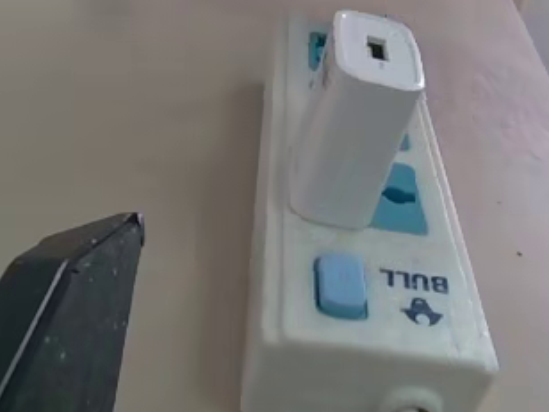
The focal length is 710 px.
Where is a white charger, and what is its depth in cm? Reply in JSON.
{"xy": [366, 95], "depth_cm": 16.3}
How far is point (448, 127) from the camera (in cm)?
31.9
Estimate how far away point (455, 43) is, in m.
0.394
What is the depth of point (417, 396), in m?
0.166
